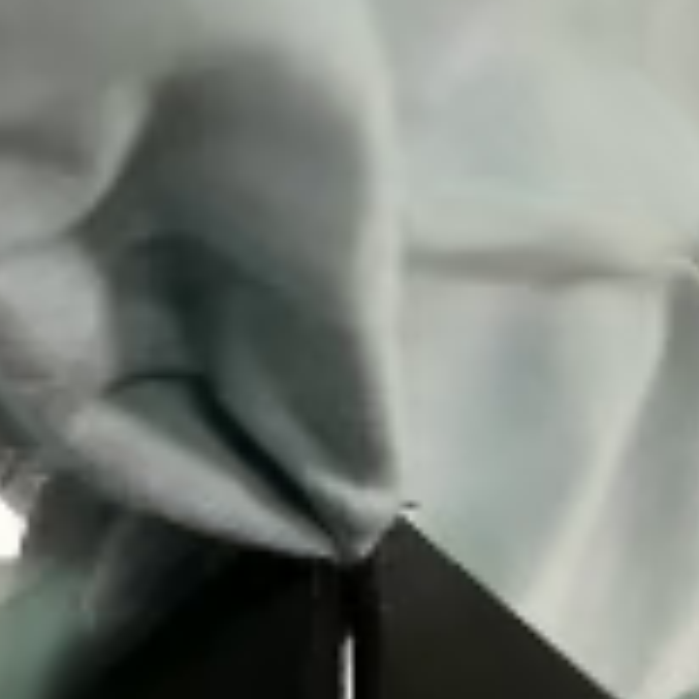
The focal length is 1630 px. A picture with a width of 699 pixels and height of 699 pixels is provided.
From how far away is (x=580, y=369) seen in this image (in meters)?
0.227

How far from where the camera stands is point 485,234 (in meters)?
0.200

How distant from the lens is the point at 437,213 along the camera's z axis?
0.630ft

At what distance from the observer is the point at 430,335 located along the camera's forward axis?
0.680ft

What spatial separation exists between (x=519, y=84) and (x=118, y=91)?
7.0cm

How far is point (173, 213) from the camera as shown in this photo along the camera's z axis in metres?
0.152

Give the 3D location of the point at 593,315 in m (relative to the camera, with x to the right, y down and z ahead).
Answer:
(0.034, -0.005, 0.227)

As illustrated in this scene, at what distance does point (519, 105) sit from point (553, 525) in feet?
0.226

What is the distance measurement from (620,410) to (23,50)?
0.128m

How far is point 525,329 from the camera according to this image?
22.0cm

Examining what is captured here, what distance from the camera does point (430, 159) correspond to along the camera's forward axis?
0.191m

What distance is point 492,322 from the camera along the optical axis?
8.43 inches

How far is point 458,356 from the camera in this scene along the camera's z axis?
0.213 metres

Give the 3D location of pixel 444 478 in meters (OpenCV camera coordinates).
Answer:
(0.013, 0.017, 0.221)

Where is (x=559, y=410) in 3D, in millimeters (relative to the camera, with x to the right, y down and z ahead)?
(29, 9, 228)

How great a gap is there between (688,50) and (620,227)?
27 mm

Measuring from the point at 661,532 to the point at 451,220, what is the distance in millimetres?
101
